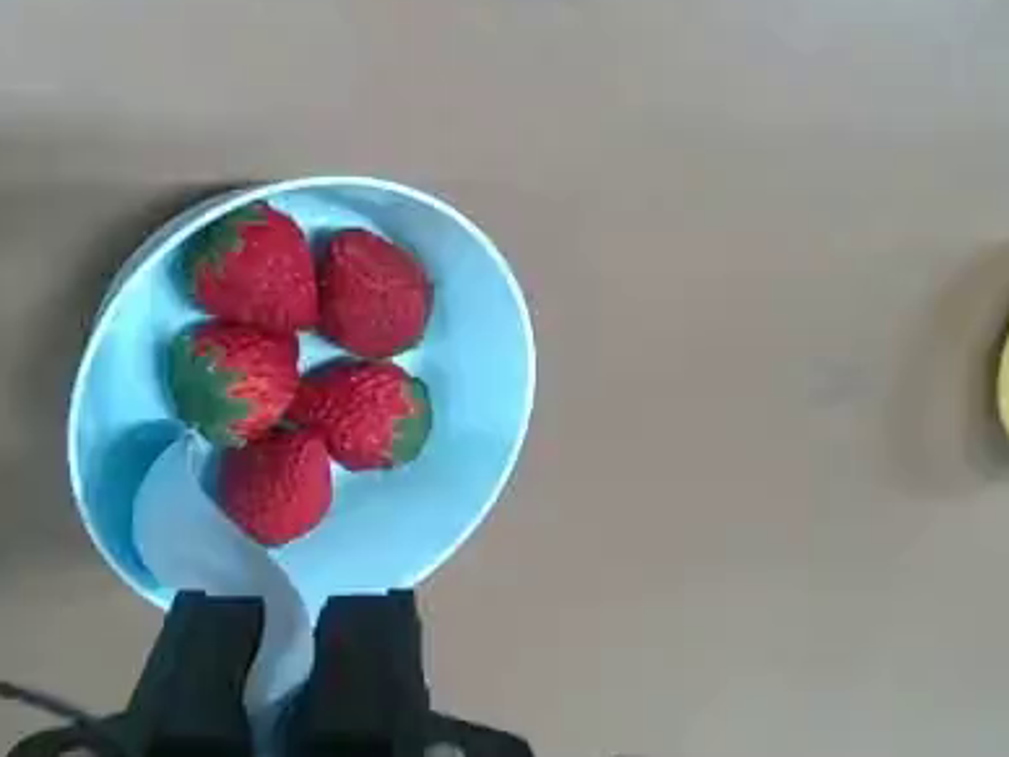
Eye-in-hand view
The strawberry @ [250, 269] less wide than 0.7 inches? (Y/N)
N
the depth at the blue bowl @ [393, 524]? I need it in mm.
Around 279 millimetres
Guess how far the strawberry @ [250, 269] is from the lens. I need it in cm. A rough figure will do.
Around 24 centimetres
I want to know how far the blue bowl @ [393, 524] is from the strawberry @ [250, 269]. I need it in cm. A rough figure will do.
Around 9 centimetres
